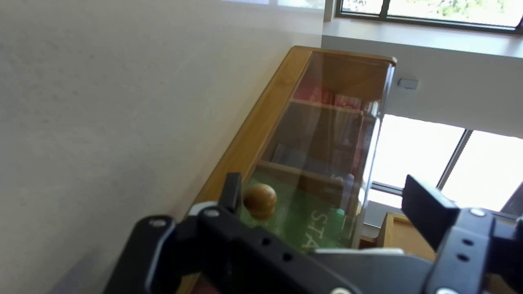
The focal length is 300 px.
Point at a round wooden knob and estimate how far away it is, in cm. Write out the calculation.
Position in the image: (258, 194)
Edge pixels: (259, 183), (259, 219)
Apparent size = 219 - 183 = 36 px
Physical size ~ 2.2 cm
Depth = focal length * physical size / apparent size = 300 * 2.2 / 36 = 18.3 cm
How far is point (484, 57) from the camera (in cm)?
179.4
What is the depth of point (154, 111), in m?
0.12
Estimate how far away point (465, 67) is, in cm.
186.5
